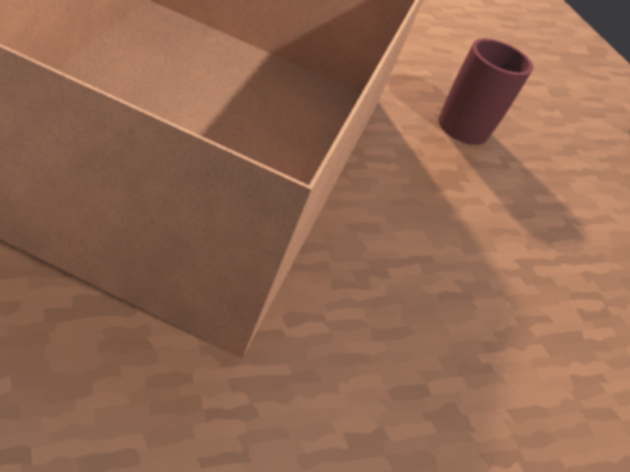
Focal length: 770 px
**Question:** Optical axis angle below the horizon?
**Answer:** approx. 41 deg

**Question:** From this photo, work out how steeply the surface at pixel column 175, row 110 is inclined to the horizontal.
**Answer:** approx. 0 deg

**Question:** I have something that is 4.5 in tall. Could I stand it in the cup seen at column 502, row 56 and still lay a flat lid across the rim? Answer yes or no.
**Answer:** no

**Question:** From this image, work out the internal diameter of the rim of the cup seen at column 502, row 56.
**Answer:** approx. 1.8 in

